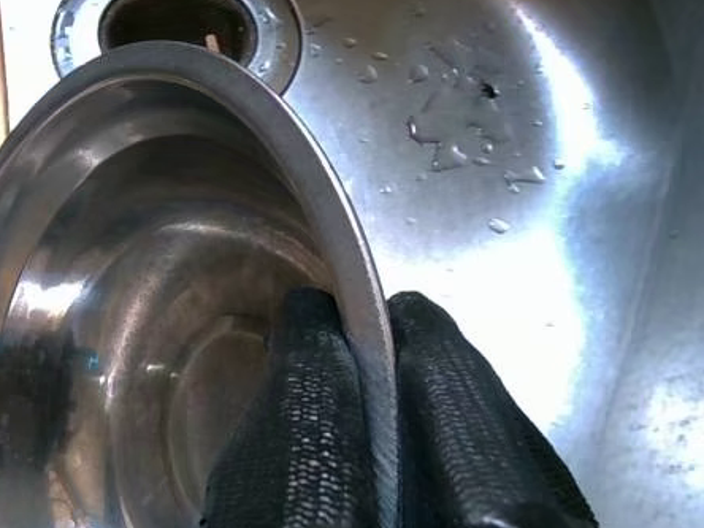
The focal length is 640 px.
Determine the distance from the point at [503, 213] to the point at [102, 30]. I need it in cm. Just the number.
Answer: 18.7
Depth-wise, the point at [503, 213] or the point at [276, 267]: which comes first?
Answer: point at [276, 267]
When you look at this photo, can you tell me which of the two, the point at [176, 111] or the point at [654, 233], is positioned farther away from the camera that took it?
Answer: point at [654, 233]
